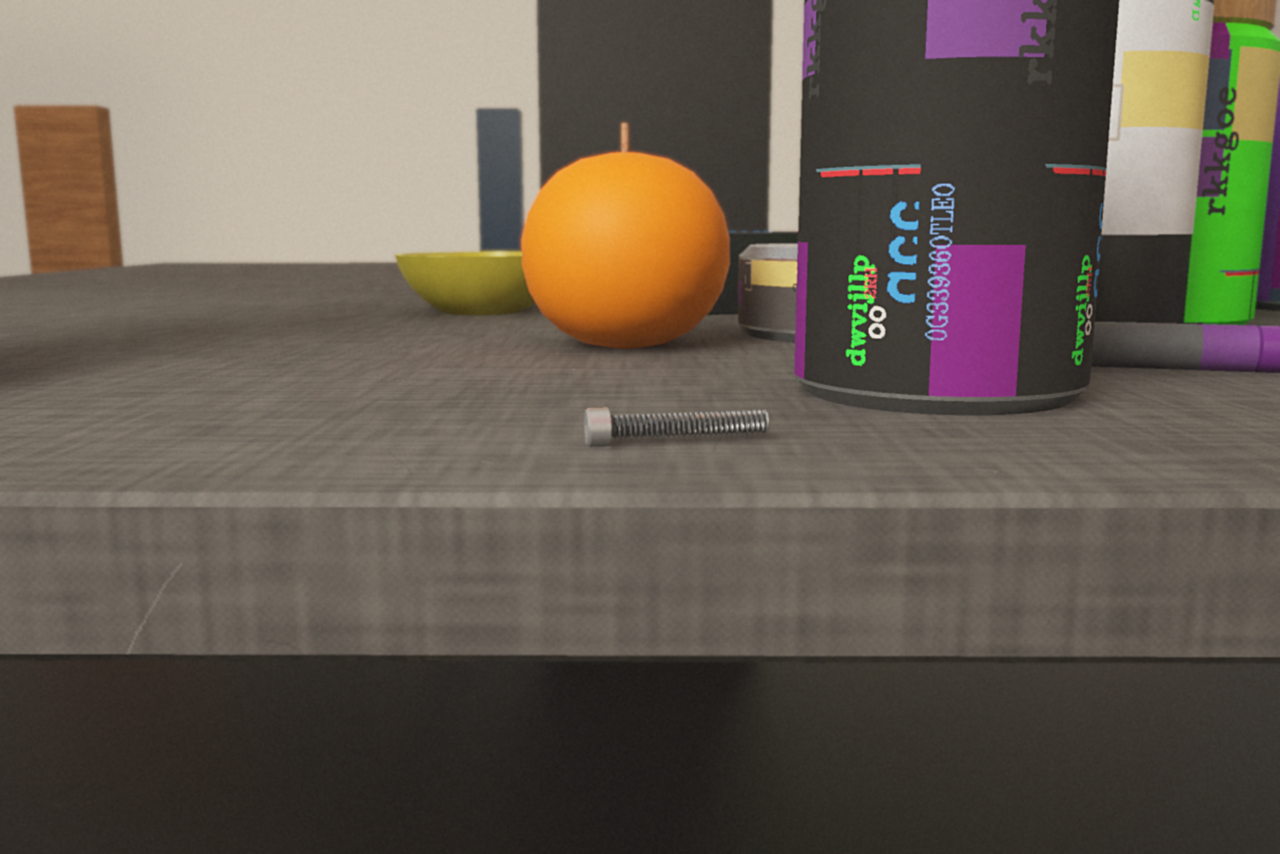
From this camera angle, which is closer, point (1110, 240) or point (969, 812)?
point (1110, 240)

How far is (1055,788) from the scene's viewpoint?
63.99 inches

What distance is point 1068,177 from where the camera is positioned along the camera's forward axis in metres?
0.24

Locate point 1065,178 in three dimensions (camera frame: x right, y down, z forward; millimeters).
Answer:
(95, -56, 241)

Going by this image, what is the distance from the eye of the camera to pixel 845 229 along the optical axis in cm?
25.3

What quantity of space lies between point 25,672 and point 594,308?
2.11 m

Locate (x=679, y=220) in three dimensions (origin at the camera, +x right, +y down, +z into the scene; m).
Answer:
(0.013, -0.067, 0.350)

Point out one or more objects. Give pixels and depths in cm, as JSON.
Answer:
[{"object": "bowl", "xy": [468, 281], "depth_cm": 49.8}]

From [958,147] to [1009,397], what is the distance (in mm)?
57

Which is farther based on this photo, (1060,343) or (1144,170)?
(1144,170)

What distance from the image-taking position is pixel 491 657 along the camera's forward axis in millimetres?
184

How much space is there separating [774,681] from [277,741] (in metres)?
0.88

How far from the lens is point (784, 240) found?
1.718 ft

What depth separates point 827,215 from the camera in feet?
0.84

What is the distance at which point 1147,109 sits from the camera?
1.153 ft

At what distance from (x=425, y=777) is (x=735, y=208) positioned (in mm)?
1142

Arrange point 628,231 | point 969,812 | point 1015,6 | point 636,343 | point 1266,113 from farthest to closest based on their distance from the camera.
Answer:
1. point 969,812
2. point 1266,113
3. point 636,343
4. point 628,231
5. point 1015,6

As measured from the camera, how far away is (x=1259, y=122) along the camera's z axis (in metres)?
0.41
